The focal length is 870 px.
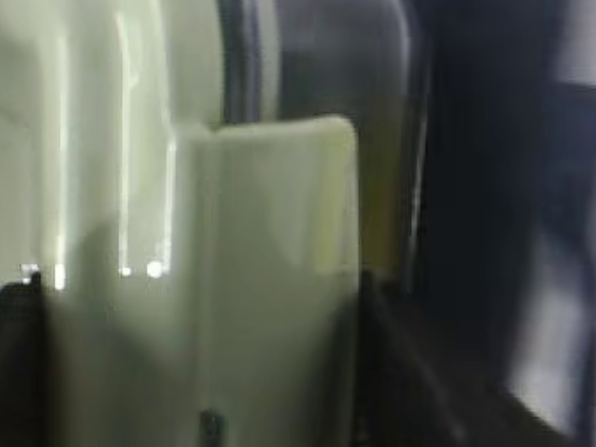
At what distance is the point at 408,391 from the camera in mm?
92

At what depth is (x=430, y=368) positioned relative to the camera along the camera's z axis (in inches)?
3.68

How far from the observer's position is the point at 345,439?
0.361 ft

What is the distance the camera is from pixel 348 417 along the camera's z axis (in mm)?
113

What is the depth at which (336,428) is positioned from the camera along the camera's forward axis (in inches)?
4.13

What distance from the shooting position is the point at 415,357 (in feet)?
0.313

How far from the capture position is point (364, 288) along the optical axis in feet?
0.366

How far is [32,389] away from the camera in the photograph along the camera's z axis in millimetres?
100

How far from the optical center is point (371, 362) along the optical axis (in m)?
0.103
